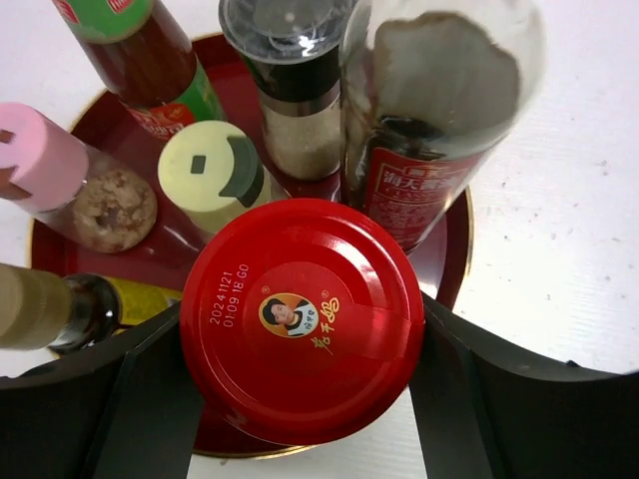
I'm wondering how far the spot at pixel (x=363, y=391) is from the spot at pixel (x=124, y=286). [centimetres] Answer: 13.7
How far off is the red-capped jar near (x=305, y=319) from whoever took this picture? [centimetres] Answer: 10.3
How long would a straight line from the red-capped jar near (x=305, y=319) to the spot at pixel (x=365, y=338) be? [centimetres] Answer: 1.7
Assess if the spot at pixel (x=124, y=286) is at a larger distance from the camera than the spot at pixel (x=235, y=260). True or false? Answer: true
